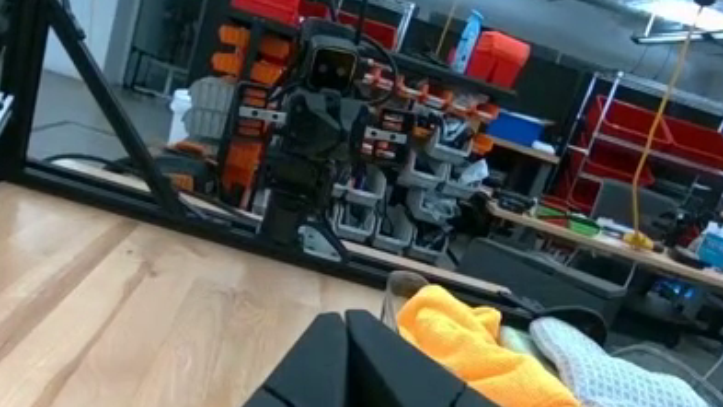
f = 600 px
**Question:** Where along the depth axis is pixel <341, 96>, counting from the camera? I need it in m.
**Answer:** Approximately 0.604 m.

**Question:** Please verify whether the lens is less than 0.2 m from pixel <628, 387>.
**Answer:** No.

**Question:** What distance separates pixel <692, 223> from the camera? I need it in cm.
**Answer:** Approximately 298.7 cm.

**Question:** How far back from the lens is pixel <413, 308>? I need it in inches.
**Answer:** Approximately 18.1 in.

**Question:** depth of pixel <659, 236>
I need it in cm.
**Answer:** Approximately 281.1 cm.

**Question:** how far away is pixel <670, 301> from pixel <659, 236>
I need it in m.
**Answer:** Approximately 0.622 m.

